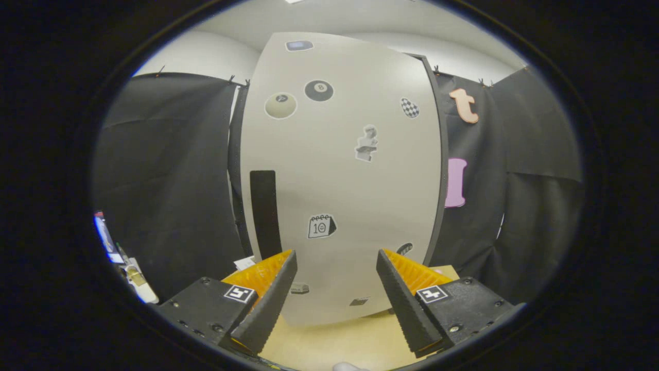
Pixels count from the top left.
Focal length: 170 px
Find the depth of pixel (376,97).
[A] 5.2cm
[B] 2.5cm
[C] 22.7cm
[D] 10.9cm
C

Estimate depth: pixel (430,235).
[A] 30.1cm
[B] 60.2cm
A

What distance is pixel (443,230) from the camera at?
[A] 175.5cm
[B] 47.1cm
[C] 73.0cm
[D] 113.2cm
C

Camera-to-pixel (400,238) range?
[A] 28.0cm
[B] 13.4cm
A

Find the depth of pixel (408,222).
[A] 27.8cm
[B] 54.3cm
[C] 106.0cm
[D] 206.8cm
A

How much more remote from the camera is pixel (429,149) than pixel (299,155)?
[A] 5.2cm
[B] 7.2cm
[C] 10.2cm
A

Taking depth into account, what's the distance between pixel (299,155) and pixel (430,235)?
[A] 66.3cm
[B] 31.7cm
B

